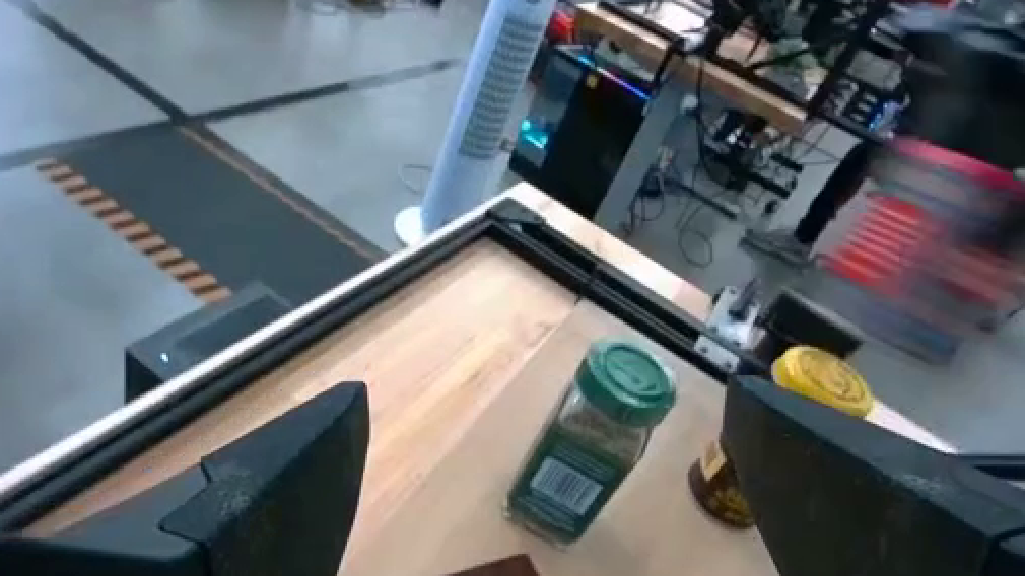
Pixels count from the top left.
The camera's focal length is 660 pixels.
**Question:** In a horizontally flipped copy of this image, which side of the yellow-lidded jar at pixel (x=798, y=366) would the green-lidded jar at pixel (x=620, y=396) be on, left or right?
**Answer:** right

**Question:** Of the two ends of the x-interval covering the yellow-lidded jar at pixel (x=798, y=366) and the green-lidded jar at pixel (x=620, y=396), which, left or right, is set by the yellow-lidded jar at pixel (x=798, y=366)?
**Answer:** right

